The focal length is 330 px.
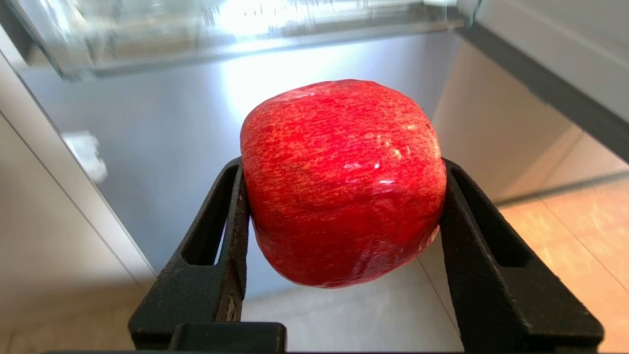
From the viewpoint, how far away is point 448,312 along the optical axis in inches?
39.45

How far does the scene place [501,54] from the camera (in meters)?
0.373

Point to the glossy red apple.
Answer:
[342, 183]

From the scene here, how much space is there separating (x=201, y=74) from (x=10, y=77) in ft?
0.905

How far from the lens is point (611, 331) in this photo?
3.207 ft

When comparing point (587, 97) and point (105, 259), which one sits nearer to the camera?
point (587, 97)

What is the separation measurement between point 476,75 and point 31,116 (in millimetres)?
756

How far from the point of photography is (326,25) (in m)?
0.482

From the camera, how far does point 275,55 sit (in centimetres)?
46.4

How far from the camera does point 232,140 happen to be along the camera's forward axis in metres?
0.545

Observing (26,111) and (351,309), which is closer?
(26,111)

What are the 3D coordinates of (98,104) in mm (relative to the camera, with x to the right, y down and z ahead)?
(-290, -98, 441)

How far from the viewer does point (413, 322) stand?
0.983 meters

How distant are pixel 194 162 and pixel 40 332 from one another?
2.851 ft

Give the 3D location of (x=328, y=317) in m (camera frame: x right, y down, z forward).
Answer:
(0.042, 0.418, 0.986)

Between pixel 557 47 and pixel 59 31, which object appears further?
pixel 59 31

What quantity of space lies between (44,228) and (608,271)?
162.8 centimetres

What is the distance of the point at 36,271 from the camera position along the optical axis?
761 millimetres
